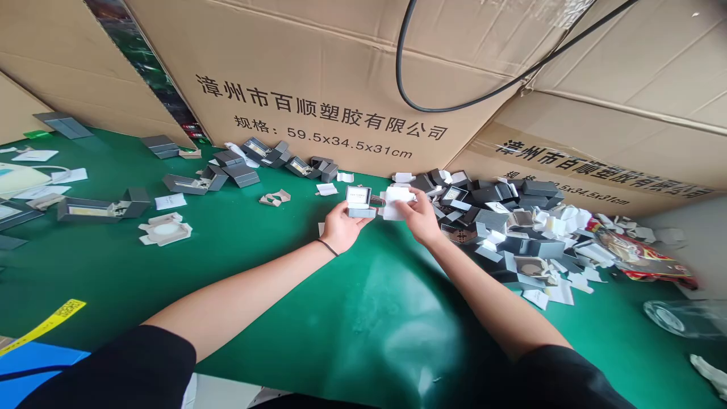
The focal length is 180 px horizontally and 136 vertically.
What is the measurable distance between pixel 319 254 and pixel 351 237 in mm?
70

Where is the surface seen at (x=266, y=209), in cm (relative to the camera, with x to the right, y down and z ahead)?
(-19.0, 0.9, 35.8)

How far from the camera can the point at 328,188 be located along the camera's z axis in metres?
0.432

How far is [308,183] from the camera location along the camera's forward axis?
0.435 metres

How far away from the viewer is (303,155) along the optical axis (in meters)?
0.448

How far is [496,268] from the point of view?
13.10 inches

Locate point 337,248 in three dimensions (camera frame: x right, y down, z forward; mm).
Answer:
(-41, 91, 292)

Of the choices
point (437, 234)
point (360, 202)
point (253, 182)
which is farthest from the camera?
point (253, 182)

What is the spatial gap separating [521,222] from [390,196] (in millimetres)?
320

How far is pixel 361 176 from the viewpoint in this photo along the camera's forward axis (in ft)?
1.594

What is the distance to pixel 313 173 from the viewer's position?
446 millimetres

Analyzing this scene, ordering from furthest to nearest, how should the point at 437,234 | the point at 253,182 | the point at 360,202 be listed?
the point at 253,182, the point at 360,202, the point at 437,234

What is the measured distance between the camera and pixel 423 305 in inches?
11.48

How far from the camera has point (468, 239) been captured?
1.232 feet

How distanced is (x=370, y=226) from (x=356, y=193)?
3.73 inches

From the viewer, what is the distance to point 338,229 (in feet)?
0.960

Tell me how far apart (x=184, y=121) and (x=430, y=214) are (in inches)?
25.12

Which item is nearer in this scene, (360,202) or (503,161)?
(360,202)

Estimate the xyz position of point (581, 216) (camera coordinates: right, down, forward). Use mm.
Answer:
(450, 31, 375)

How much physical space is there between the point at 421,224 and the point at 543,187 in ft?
1.048

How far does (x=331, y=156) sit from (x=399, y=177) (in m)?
0.189

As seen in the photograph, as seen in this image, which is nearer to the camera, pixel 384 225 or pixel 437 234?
pixel 437 234
